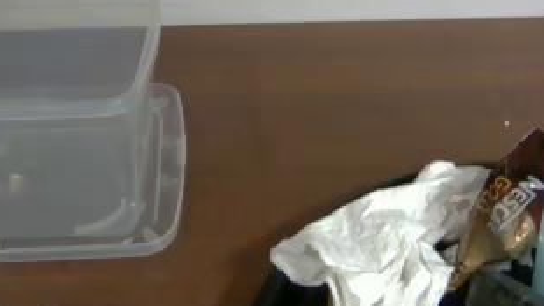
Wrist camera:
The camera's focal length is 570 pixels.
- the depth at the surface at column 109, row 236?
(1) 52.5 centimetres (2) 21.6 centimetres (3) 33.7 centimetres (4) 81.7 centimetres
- 3
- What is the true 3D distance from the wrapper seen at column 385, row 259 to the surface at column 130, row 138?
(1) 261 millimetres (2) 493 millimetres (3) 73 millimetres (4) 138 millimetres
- 4
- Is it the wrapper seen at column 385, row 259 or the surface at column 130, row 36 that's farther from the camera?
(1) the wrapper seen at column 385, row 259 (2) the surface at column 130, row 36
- 2
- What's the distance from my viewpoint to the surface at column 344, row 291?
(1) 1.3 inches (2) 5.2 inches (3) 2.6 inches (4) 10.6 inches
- 4
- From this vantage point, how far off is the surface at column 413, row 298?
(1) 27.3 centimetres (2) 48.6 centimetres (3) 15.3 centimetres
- 1
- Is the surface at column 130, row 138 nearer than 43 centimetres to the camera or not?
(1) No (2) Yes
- 2
